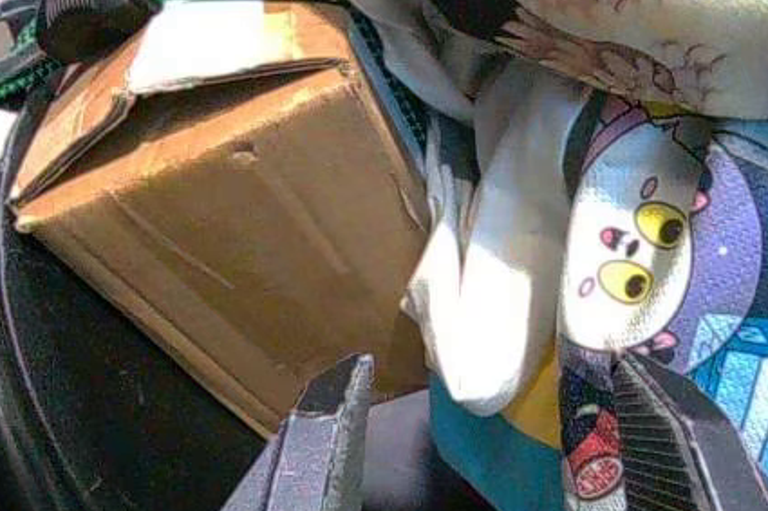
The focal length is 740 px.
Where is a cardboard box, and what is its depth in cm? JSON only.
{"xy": [219, 172], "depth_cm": 19.9}
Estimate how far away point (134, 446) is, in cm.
22.9
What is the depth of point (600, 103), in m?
0.179
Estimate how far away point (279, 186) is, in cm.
20.5
